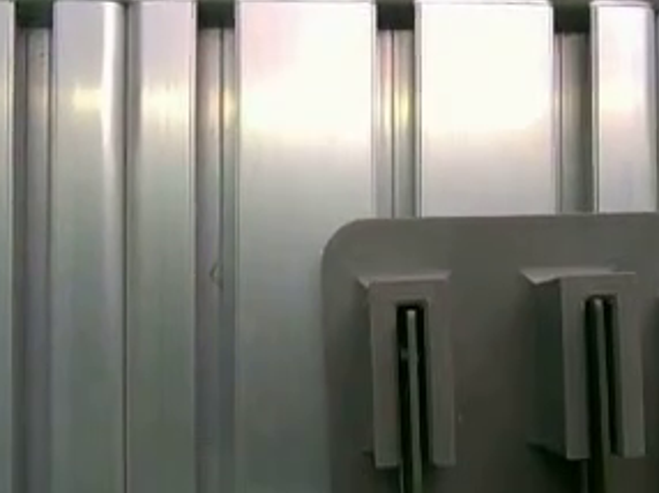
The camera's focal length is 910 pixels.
need distance the surface at (215, 383) to the surface at (141, 95)
6.5 centimetres
how far apart the surface at (35, 123) and the surface at (323, 33)
6.7 centimetres
What is the distance between the camera and the surface at (86, 448)?
19.7 centimetres
please estimate depth for the surface at (215, 383)
19.8 centimetres
